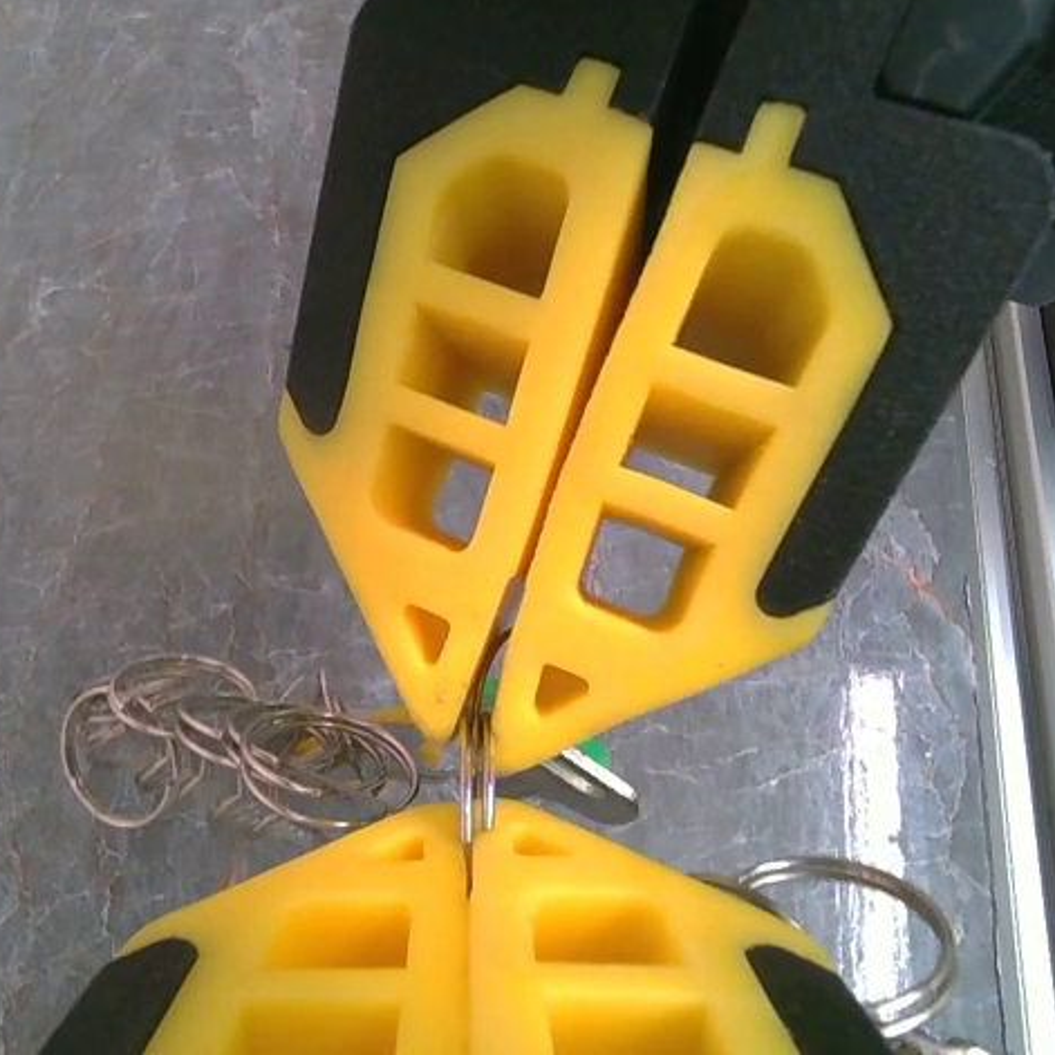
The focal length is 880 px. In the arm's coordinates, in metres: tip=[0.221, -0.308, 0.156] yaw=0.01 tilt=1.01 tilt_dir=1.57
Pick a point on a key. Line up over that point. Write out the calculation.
Key: pixel (599, 778)
Spot straight below the gripper: (468, 845)
Offset right in the picture ≈ 0.032 m
Offset up in the picture ≈ 0.044 m
Picture right, in the arm's axes = (cos(yaw), sin(yaw)) = (cos(0.01), sin(0.01)) = (1.000, 0.010)
Picture up, in the arm's axes = (-sin(yaw), cos(yaw)) = (-0.010, 1.000)
Move = offset right × picture right + offset up × picture up = 0.032 × (1.000, 0.010) + 0.044 × (-0.010, 1.000) = (0.032, 0.044) m
Goal = tip + move = (0.221, -0.308) + (0.032, 0.044) = (0.253, -0.264) m
Distance to move = √(0.032² + 0.044²) = 0.054 m
Already lined up (within 0.02 m)? 0.054 ≥ 0.02, so no
